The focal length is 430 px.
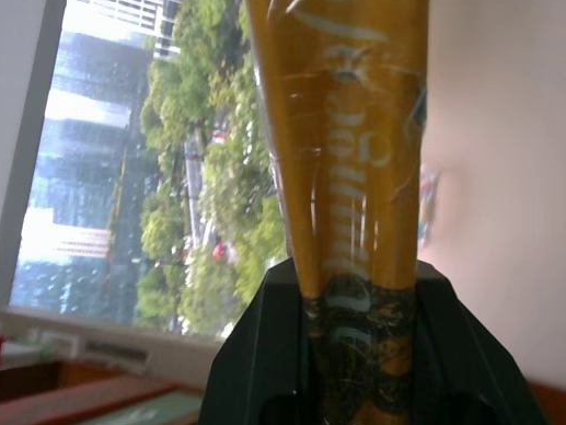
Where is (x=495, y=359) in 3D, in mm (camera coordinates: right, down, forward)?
(30, 21, 59)

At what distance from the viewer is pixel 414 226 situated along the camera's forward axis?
0.200 feet

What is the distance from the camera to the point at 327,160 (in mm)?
61

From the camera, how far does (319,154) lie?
61 mm

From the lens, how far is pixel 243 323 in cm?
6.8

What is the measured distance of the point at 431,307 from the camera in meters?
0.065

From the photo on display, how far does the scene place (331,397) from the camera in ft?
0.220

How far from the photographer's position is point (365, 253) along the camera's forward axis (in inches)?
2.43

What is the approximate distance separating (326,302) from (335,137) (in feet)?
0.080

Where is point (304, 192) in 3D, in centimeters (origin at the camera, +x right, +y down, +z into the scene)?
(0.3, -0.3, 6.2)

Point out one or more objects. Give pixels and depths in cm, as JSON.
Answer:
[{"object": "glossy book", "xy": [336, 108], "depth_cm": 6.0}]

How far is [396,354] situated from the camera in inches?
2.48

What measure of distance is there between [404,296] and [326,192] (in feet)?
0.062
